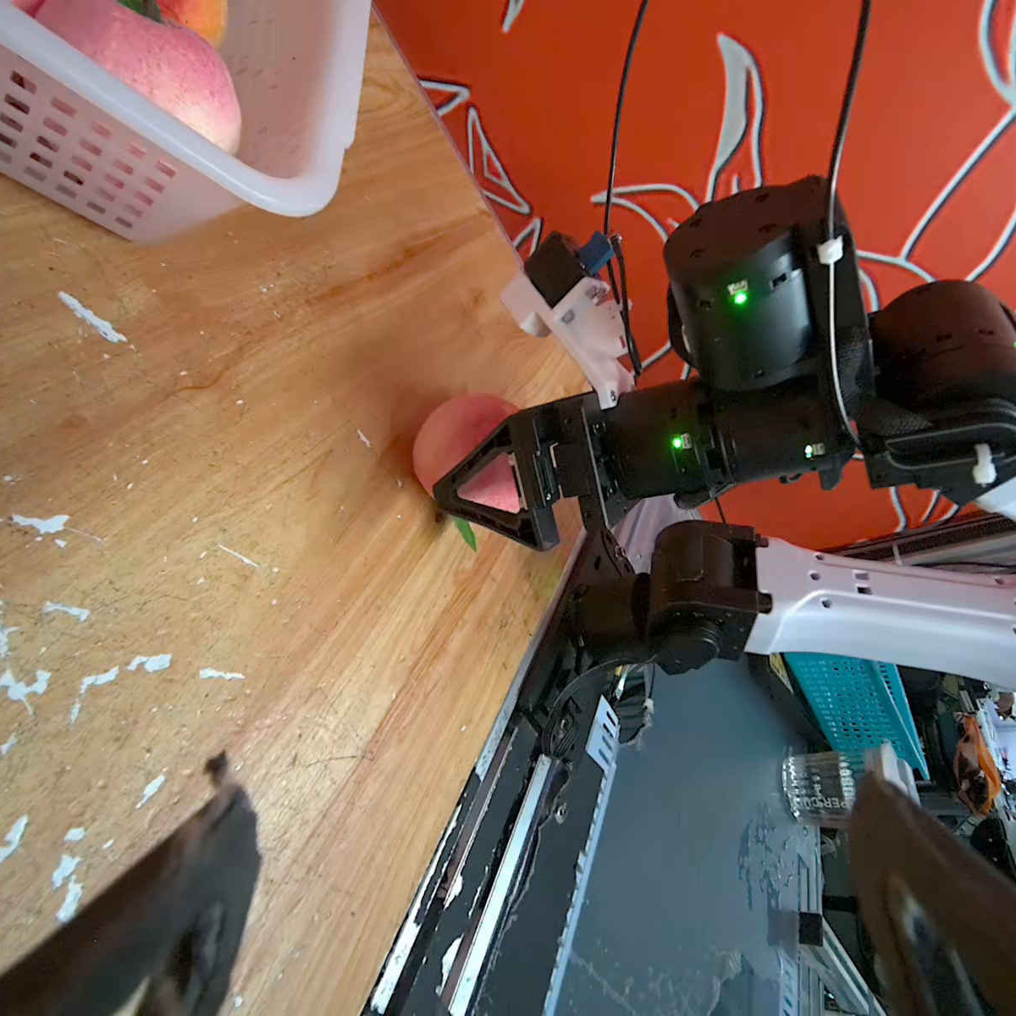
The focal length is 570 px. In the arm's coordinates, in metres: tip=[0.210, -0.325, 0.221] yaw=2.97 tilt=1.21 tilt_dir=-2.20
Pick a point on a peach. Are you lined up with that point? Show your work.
Peach: at (460, 429)
Where the gripper would land if lowered straight down: (115, 834)
Error right in the picture ≈ 0.101 m
Error up in the picture ≈ 0.199 m
Picture right, in the arm's axes = (cos(yaw), sin(yaw)) = (cos(2.97), sin(2.97)) = (-0.985, 0.171)
Picture up, in the arm's axes = (-sin(yaw), cos(yaw)) = (-0.171, -0.985)
Move = error right × picture right + error up × picture up = 0.101 × (-0.985, 0.171) + 0.199 × (-0.171, -0.985) = (-0.134, -0.179) m
Goal = tip + move = (0.210, -0.325) + (-0.134, -0.179) = (0.076, -0.504) m
Distance to move = √((-0.134)² + (-0.179)²) = 0.224 m
Lined up (within 0.02 m)? 0.224 ≥ 0.02, so no
